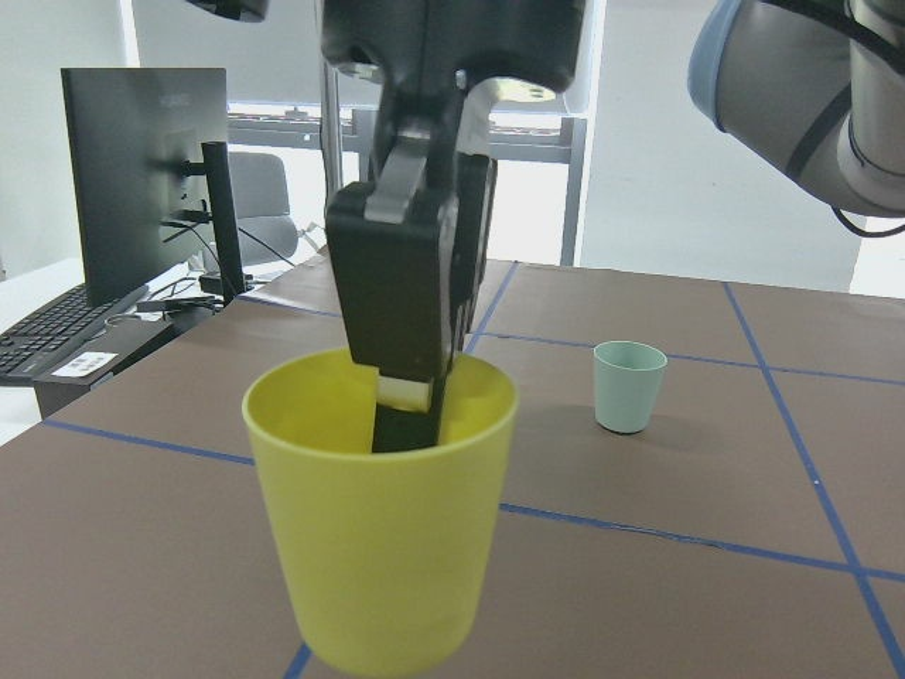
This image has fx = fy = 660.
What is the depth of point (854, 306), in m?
1.153
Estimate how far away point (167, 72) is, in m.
1.010
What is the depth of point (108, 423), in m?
0.704
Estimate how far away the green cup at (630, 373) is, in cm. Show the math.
True size ≈ 10.5 cm
Endpoints: (630, 341), (630, 433)
Apparent size = 433 − 341 = 92 px
Distance from the camera = focal length × true size ÷ apparent size = 660 × 10.5 ÷ 92 = 75.3 cm
